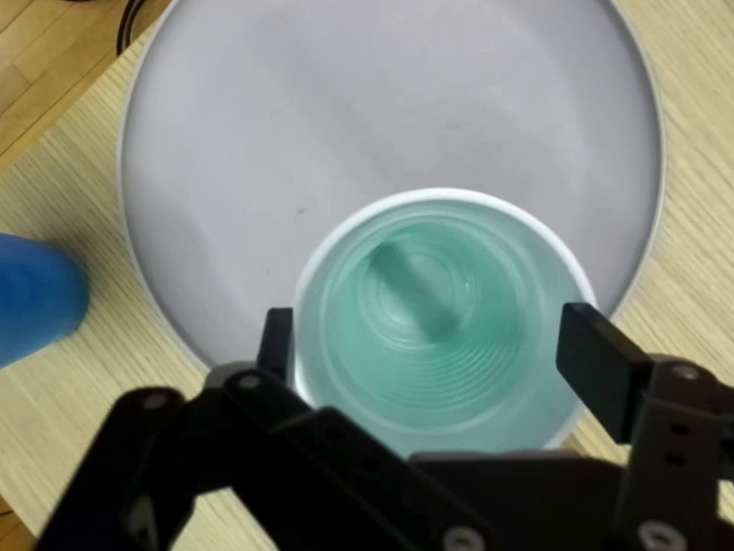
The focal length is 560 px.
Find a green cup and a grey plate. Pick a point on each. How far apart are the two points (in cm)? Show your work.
Green cup: at (439, 280), depth ≈ 28.0 cm
Grey plate: at (316, 105), depth ≈ 28.7 cm
Gap across the image ≈ 10.8 cm
Depth gap = 28.7 - 28.0 = 0.7 cm
Distance = sqrt(gap across the image^2 + depth gap^2) = sqrt(10.8^2 + 0.7^2) = 10.8 cm
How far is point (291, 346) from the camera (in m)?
0.14
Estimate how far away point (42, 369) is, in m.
0.32
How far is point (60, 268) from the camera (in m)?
0.28
